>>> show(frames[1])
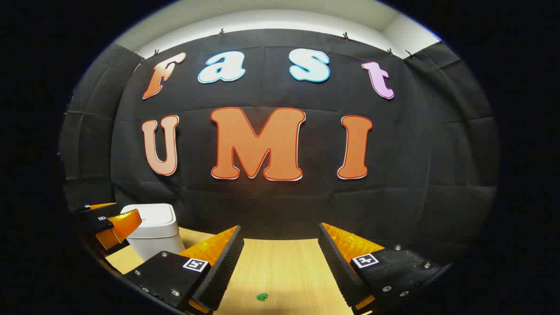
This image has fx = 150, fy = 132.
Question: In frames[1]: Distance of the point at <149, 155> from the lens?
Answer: ~0.619 m

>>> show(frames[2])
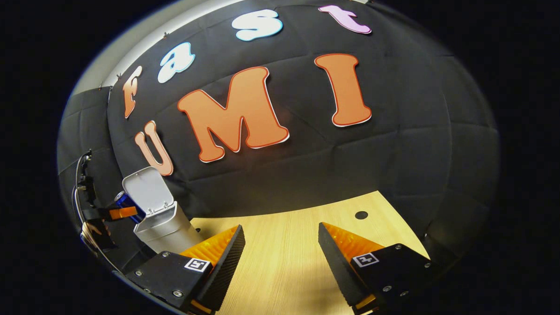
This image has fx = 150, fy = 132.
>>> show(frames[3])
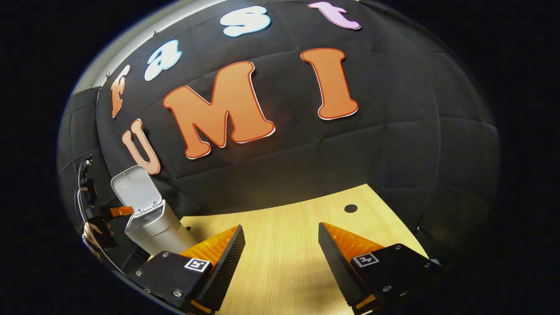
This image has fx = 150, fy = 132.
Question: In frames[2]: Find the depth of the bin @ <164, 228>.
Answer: ~0.385 m

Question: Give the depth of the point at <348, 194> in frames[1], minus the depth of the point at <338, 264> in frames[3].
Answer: 0.650 m

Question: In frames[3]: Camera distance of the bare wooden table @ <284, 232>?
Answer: ~0.536 m

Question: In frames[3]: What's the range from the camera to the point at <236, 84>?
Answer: ~0.528 m

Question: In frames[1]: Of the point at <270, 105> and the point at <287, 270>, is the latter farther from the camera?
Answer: no

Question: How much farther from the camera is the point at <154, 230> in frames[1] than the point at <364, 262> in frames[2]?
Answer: 0.242 m

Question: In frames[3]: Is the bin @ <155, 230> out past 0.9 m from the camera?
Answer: no

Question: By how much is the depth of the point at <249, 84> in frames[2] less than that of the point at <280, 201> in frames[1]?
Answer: 0.159 m

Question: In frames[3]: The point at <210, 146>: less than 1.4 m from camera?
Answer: yes

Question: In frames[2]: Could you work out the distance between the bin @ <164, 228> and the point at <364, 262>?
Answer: ~0.614 m

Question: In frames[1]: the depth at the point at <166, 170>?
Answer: ~0.639 m

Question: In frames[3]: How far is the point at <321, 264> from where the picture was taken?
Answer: ~0.341 m

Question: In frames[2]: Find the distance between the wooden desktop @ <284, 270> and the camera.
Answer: ~0.364 m

